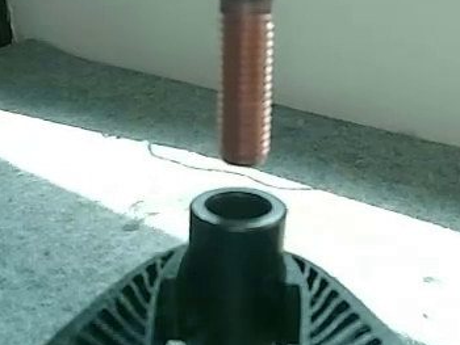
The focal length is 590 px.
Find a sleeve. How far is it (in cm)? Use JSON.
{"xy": [234, 256], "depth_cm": 11.1}
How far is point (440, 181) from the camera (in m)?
0.437
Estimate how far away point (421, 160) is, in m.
0.466
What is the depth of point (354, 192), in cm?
42.4
